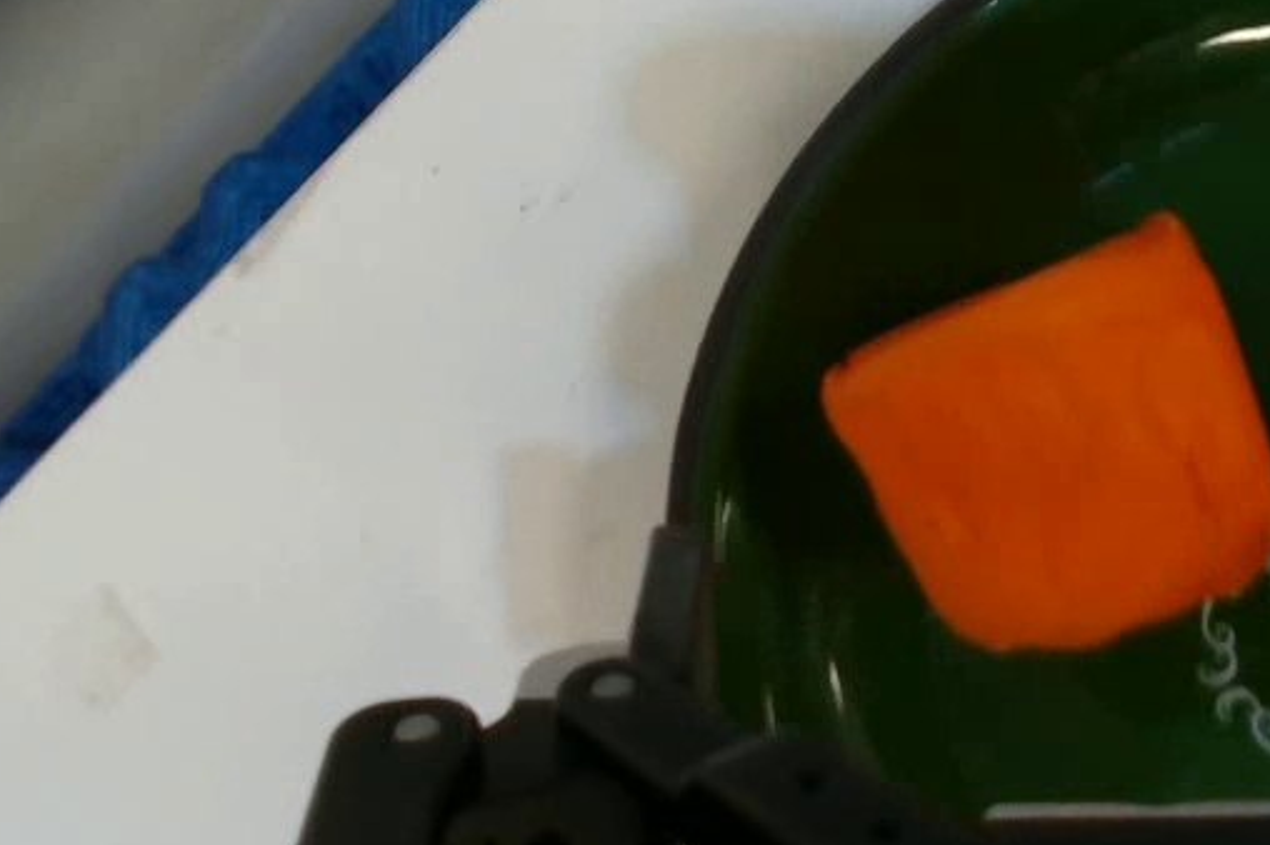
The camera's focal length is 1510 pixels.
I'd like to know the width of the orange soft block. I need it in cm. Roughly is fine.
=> 5 cm
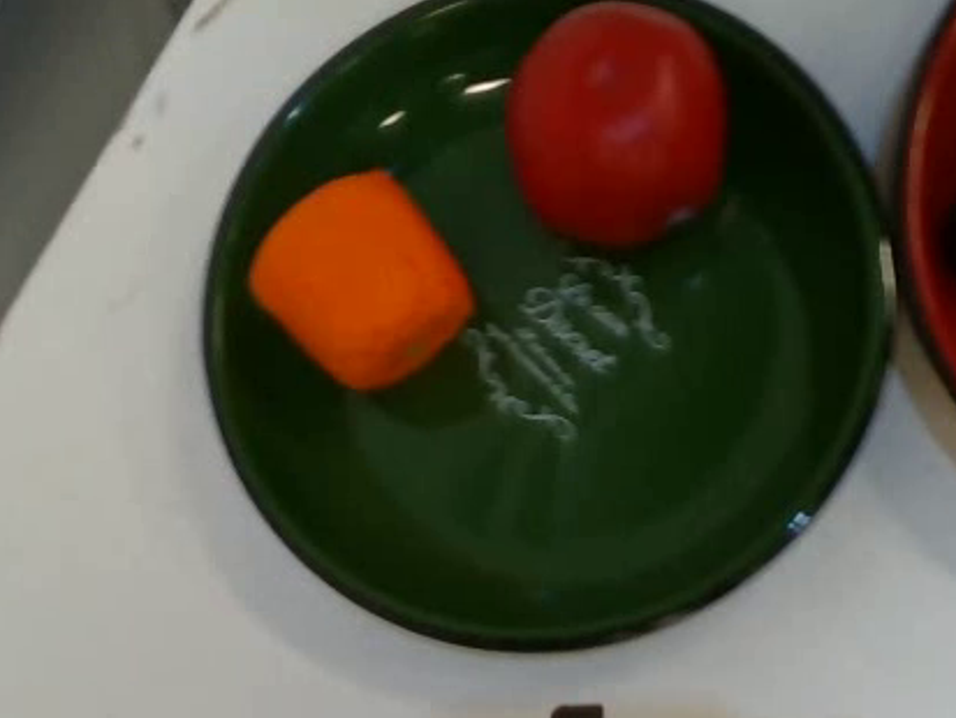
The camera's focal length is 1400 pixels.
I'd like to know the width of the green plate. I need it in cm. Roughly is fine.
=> 22 cm
